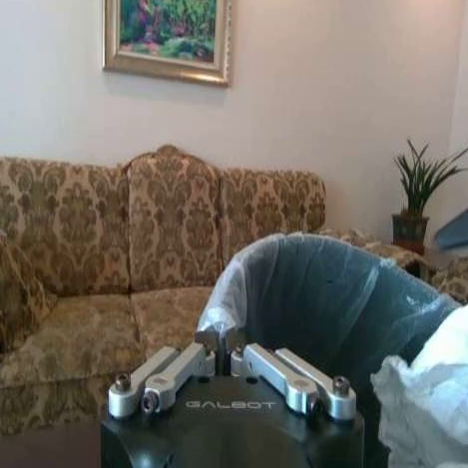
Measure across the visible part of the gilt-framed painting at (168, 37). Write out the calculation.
Physical size ≈ 79.3 cm
Endpoints: (104, 37), (230, 37)
Size in pixels = 230 − 104 = 126 px
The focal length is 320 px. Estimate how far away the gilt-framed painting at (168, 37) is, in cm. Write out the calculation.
Depth = focal length × physical size / size in pixels = 320 × 79.3 / 126 = 201.4 cm
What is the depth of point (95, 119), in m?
1.93
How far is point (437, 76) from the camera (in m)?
2.85
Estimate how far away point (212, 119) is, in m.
2.17
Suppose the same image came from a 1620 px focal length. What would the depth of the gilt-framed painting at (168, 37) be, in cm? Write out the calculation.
Depth = focal length × physical size / size in pixels = 1620 × 79.3 / 126 = 1019.6 cm
